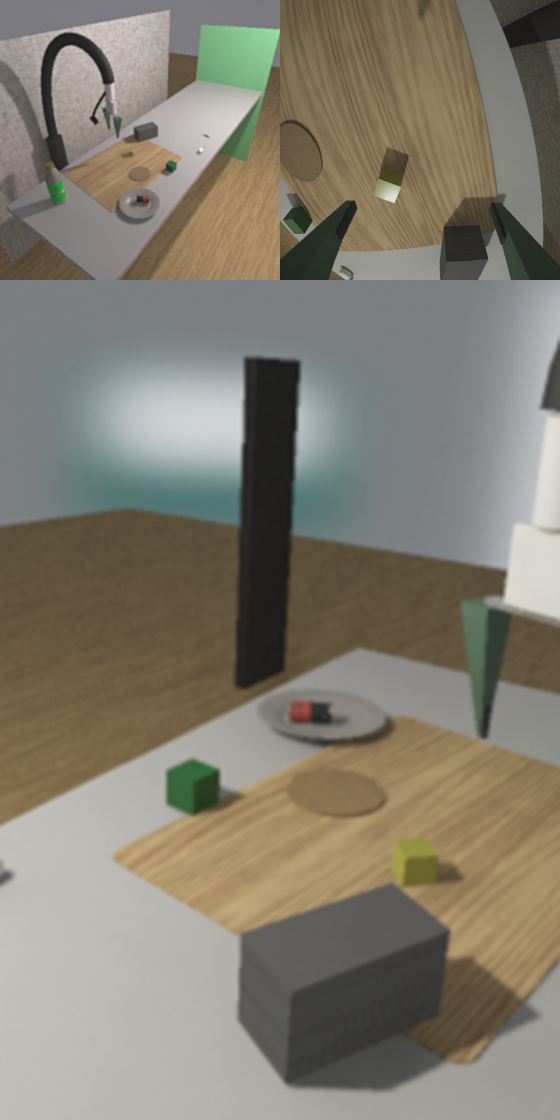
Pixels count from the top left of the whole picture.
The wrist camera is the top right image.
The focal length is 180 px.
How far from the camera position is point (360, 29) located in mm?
174

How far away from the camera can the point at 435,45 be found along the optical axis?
177 mm

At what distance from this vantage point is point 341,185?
0.835 feet

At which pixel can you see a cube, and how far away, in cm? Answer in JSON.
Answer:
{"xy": [388, 184], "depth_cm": 21.2}

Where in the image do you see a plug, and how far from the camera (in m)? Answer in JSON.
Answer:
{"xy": [346, 274], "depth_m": 0.353}

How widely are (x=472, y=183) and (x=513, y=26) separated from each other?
50.1cm

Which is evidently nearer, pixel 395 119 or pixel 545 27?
pixel 395 119

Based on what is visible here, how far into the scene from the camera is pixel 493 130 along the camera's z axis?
0.691 feet

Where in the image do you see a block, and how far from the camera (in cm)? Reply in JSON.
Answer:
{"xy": [461, 257], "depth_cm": 21.3}

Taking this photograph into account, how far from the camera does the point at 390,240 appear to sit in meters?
0.295

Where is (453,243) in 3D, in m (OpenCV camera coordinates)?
(0.046, 0.154, 0.238)

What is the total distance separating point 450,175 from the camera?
0.235 meters

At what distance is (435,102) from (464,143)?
0.061 meters

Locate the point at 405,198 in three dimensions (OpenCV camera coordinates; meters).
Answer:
(-0.022, 0.084, 0.254)

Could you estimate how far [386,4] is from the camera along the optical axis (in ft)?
0.531

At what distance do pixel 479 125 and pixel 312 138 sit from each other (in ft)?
0.728

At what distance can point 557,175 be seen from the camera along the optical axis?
0.735 meters

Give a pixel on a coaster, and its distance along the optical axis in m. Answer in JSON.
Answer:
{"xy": [298, 152], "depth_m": 0.234}

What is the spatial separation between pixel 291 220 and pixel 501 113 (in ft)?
1.242
